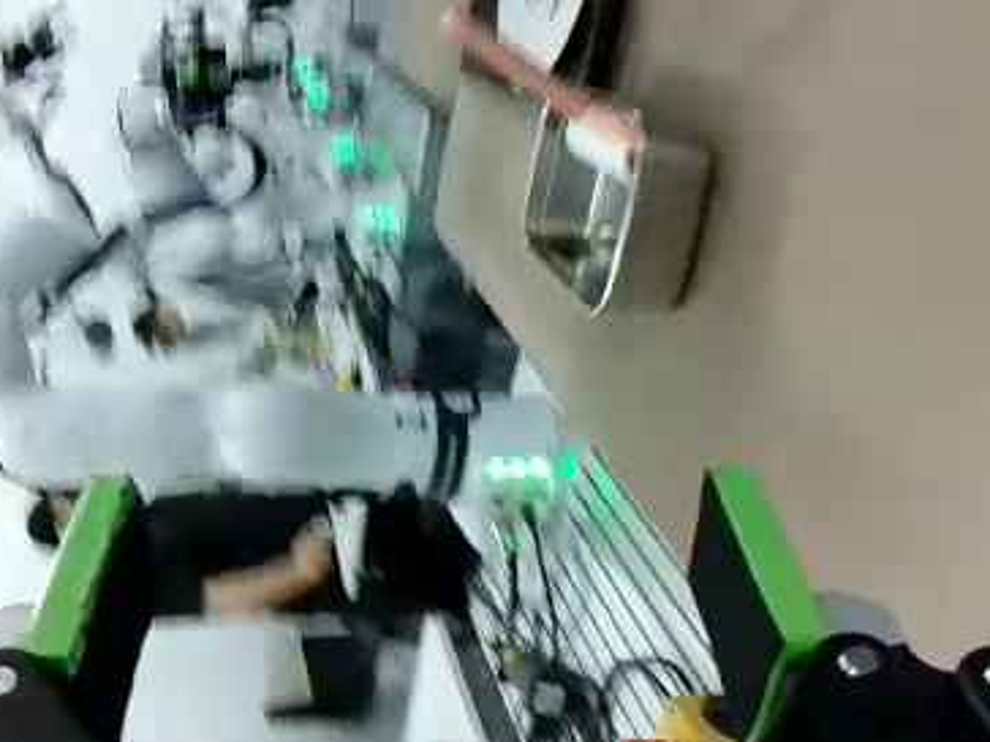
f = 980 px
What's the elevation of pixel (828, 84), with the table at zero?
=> 0.000 metres
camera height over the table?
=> 0.295 metres
